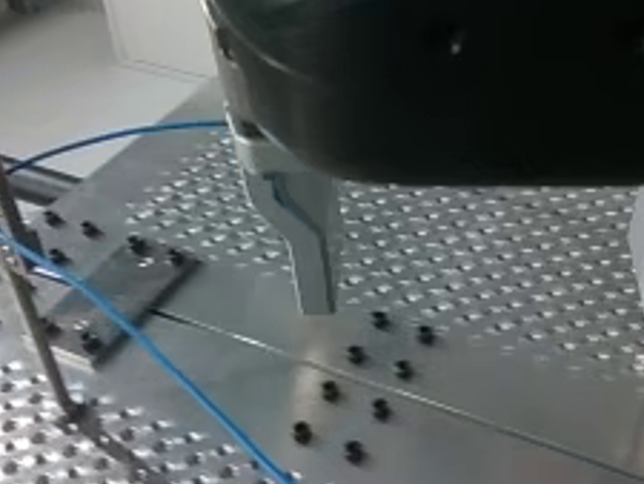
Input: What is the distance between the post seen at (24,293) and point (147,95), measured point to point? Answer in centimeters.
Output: The 3D distance between the post seen at (24,293) and point (147,95) comes to 169.1 centimeters.
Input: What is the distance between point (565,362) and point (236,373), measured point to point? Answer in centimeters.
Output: The 3D distance between point (565,362) and point (236,373) comes to 18.5 centimeters.
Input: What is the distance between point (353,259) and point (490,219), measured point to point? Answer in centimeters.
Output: The 3D distance between point (353,259) and point (490,219) comes to 10.0 centimeters.
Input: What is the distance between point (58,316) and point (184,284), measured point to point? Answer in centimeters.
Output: The 3D distance between point (58,316) and point (184,284) comes to 7.4 centimeters.
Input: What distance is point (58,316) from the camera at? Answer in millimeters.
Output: In this image, the depth of point (58,316) is roughly 534 millimeters.
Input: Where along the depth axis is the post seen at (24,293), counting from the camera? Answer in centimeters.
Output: The camera sees the post seen at (24,293) at a depth of 42.7 centimeters.
